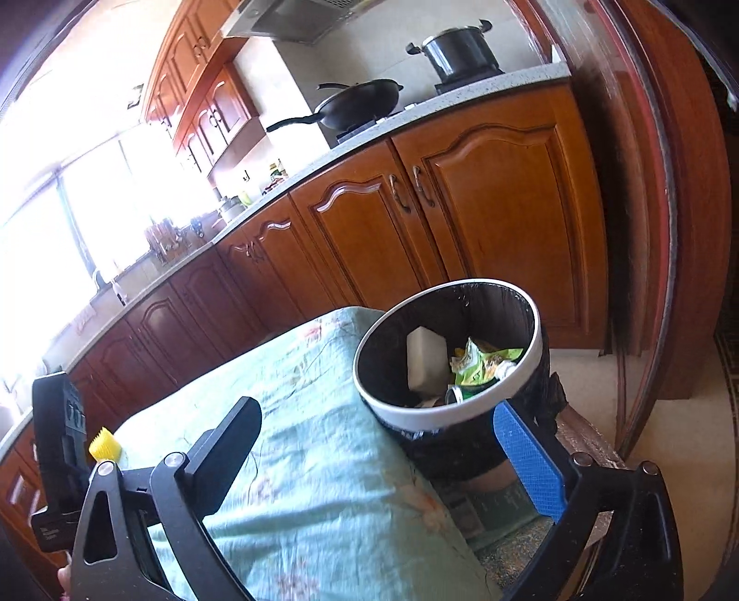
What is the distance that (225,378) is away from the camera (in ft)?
1.599

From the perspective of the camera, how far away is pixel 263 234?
115.3cm

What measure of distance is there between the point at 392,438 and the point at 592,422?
616mm

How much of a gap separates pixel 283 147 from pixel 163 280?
3.241 ft

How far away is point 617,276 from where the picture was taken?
53.1cm

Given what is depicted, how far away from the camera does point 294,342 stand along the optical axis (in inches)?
18.52

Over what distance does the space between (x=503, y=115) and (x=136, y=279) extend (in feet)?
7.187

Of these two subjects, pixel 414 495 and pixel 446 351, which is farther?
pixel 446 351

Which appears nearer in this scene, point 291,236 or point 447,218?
point 447,218

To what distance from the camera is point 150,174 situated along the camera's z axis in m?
1.591

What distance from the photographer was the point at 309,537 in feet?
0.551

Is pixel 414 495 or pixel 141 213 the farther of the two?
pixel 141 213

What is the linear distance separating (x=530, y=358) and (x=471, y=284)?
0.504 feet

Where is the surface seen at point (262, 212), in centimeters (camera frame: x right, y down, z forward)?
(-46.8, -43.2, 105.9)

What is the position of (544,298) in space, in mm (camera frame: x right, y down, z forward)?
(446, -48, 655)

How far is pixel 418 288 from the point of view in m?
0.882

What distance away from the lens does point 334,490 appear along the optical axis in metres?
0.200
